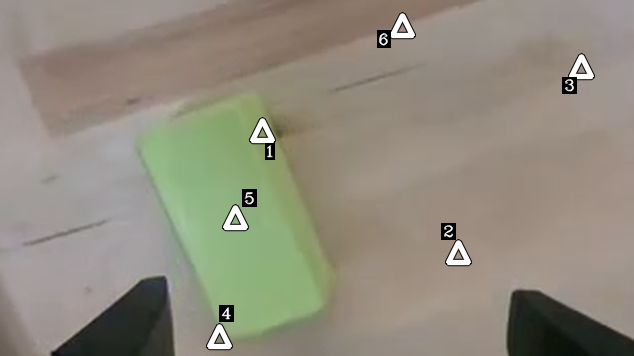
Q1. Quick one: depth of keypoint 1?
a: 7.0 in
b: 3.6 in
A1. a

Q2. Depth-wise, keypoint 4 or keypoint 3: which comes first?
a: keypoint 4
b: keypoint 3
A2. b

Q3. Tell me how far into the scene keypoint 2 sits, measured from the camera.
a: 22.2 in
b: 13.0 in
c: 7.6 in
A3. c

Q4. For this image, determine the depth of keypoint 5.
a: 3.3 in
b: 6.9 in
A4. b

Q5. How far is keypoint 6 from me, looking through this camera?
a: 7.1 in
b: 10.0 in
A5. a

